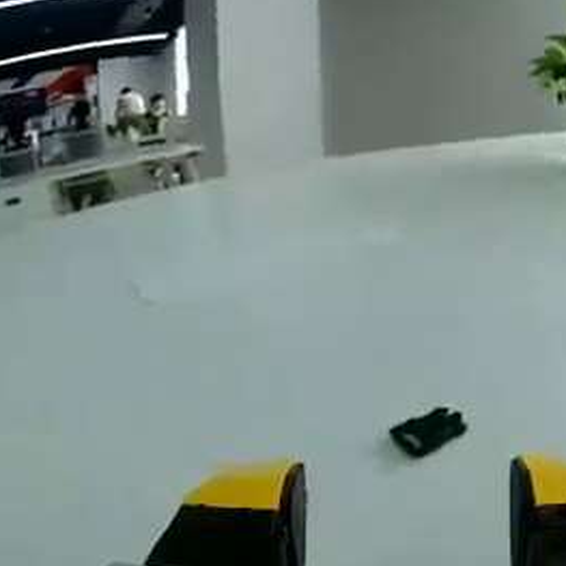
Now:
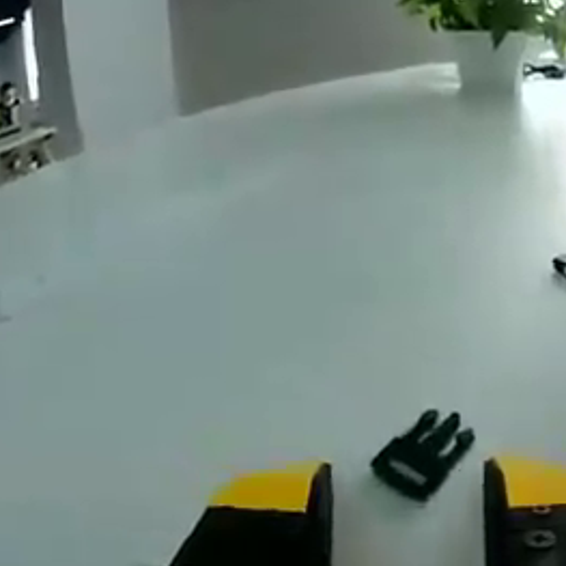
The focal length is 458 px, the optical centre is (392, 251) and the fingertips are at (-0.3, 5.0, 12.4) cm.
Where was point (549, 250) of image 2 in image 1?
out of view
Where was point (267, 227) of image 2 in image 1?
[370, 264]
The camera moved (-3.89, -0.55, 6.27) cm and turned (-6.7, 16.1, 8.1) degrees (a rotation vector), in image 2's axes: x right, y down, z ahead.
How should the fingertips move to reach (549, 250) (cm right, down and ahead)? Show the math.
In image 1: out of view, so can't triangulate
Estimated depth ≈ 24.7 cm
Right of the camera ≈ 8.8 cm
Down from the camera ≈ -0.1 cm
From the fingertips = (right, down, depth) − fingertips = (8.8, -0.1, 24.7) − (-0.3, 5.0, 12.4) = (9.1, -5.1, 12.3) cm
Would the fingertips close on that exact spot? no
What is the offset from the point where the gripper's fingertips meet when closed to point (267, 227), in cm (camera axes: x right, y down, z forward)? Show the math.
In image 1: (370, 264)
Lens distortion: too large to triangulate
Estimated depth ≈ 30.1 cm
Right of the camera ≈ -8.4 cm
Down from the camera ≈ -1.7 cm
From the fingertips = (right, down, depth) − fingertips = (-8.4, -1.7, 30.1) − (-0.3, 5.0, 12.4) = (-8.1, -6.7, 17.7) cm
Would the fingertips close on that exact spot? no
